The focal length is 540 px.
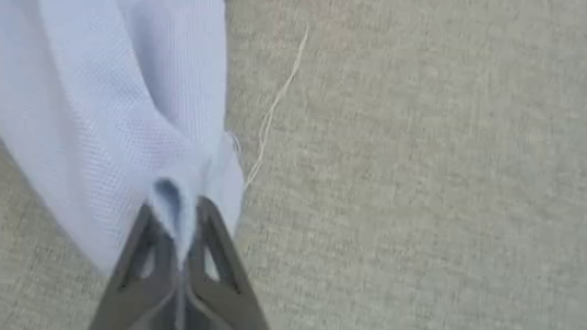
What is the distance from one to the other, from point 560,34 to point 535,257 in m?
0.10

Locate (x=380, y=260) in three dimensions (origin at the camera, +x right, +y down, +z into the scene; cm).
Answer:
(2.7, 3.1, 18.5)

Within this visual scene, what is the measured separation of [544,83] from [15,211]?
0.20 m

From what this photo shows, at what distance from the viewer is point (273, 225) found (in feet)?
0.61

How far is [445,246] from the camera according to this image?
191mm

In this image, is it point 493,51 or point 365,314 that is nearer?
point 365,314

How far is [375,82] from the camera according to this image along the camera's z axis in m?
0.22

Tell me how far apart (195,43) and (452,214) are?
0.339ft

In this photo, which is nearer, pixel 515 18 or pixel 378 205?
pixel 378 205

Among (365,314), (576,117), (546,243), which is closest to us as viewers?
(365,314)

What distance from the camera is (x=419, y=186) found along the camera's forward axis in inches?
7.86

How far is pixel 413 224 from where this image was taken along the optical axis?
19.3 cm

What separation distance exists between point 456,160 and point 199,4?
0.351 feet

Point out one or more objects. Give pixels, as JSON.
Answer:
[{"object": "loose thread", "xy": [279, 96]}]

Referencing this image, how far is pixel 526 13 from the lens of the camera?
249mm

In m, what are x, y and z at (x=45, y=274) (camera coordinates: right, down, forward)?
(-0.080, 0.037, 0.166)

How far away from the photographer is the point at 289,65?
21.7 centimetres

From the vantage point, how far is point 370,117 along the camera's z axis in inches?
8.28
